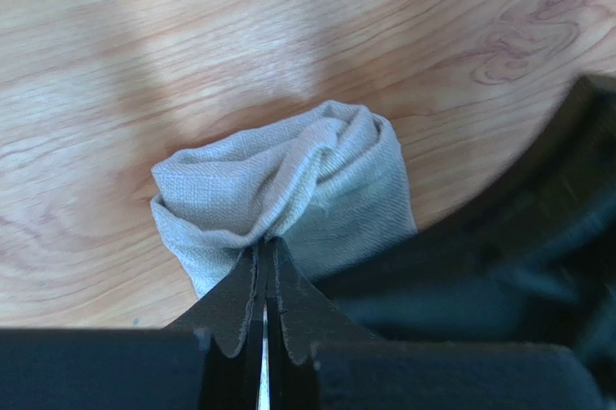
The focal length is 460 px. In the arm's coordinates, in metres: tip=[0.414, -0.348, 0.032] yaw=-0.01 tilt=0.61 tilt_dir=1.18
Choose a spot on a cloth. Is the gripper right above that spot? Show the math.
Cloth: pixel (301, 181)
Spot straight below the gripper: (256, 229)
Error right in the image ≈ 0.008 m
Error up in the image ≈ 0.024 m
Image right, in the arm's axes = (cos(yaw), sin(yaw)) = (cos(-0.01), sin(-0.01)) = (1.000, -0.010)
Image up, in the arm's axes = (-sin(yaw), cos(yaw)) = (0.010, 1.000)
Move = error right × image right + error up × image up = 0.008 × (1.000, -0.010) + 0.024 × (0.010, 1.000) = (0.008, 0.024) m
Goal = tip + move = (0.414, -0.348) + (0.008, 0.024) = (0.422, -0.324) m
Length of the move = √(0.008² + 0.024²) = 0.025 m
Lined up (within 0.02 m)? 0.025 ≥ 0.02, so no
